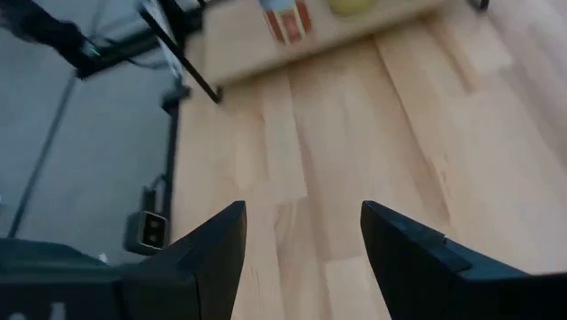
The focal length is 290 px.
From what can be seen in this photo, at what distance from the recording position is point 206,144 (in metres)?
0.445

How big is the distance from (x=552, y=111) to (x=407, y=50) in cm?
17.8

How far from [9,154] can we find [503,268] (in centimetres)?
298.5

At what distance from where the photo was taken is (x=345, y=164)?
357mm

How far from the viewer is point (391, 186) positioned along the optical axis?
1.072 feet

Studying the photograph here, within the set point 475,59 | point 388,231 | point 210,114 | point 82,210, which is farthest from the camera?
point 82,210

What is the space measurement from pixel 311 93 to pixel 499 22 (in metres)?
0.256

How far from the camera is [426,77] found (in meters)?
0.378

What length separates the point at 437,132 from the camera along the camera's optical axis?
1.110ft

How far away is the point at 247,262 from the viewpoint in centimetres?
33.8

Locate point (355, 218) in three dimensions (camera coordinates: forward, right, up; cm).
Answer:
(32.2, 7.9, -6.4)

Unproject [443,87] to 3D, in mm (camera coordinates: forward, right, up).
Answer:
(364, 197, 89)

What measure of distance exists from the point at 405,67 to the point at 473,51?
0.082 metres

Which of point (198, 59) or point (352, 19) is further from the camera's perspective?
point (198, 59)

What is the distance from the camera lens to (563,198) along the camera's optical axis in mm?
272

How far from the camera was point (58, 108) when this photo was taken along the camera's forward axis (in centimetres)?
225.9

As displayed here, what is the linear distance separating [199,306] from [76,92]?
8.941ft

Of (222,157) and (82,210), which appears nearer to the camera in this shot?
(222,157)

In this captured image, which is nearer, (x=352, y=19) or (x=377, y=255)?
(x=377, y=255)

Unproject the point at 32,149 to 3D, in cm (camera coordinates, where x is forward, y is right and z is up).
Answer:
(210.1, -183.4, 7.9)

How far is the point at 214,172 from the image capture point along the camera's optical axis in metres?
0.415

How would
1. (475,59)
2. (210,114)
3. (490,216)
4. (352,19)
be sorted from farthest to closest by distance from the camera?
(210,114), (352,19), (475,59), (490,216)

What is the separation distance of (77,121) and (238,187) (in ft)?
7.044
